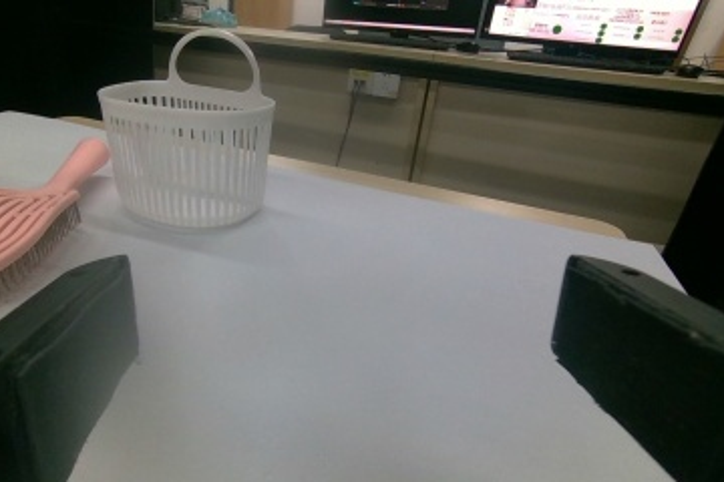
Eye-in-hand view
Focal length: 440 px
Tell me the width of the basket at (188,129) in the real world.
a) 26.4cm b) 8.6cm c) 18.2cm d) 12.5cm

d

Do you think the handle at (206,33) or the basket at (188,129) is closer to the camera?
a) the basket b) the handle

a

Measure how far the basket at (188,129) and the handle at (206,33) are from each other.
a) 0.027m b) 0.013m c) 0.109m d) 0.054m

c

